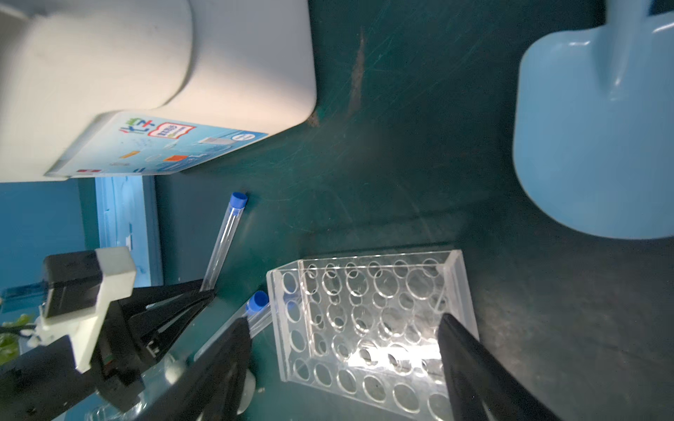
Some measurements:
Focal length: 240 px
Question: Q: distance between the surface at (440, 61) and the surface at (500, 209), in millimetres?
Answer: 90 millimetres.

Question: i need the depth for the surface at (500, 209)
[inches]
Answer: 5.1 inches.

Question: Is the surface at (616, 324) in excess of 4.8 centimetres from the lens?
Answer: Yes.

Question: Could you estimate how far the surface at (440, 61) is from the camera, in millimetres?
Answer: 146 millimetres.

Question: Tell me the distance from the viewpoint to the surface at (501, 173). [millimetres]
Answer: 130 millimetres.

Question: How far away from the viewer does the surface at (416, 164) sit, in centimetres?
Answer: 15.5 centimetres.

